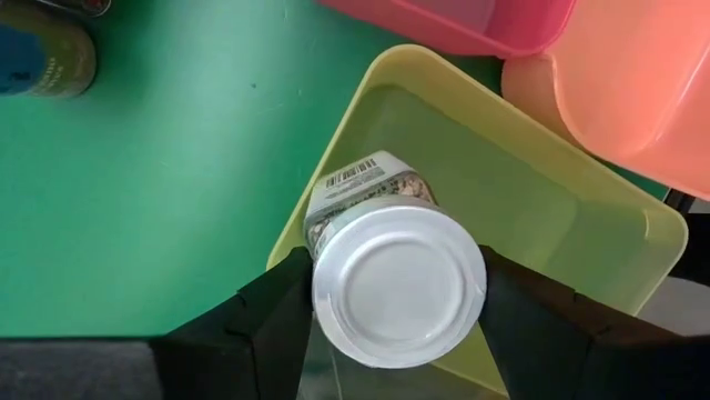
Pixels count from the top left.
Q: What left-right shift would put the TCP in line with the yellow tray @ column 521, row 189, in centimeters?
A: 9.9 centimeters to the right
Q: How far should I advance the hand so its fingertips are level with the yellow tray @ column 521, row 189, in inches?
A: approximately 5.2 inches
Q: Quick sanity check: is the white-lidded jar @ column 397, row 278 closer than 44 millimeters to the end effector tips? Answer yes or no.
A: yes
